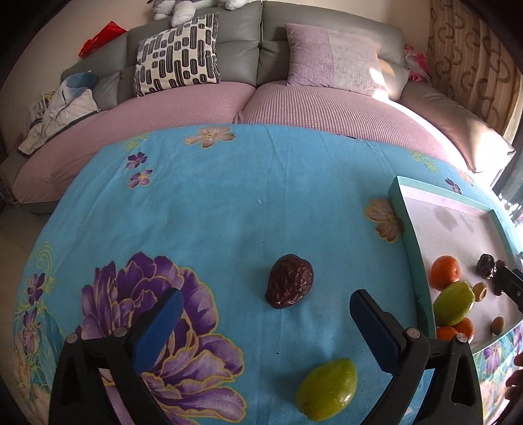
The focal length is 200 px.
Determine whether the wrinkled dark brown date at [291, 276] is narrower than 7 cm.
Yes
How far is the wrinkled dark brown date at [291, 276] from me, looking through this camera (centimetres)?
About 15 cm
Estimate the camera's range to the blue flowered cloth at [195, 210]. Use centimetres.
About 22 cm
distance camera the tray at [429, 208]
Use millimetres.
About 225 mm
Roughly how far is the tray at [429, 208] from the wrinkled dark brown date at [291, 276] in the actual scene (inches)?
About 10 in
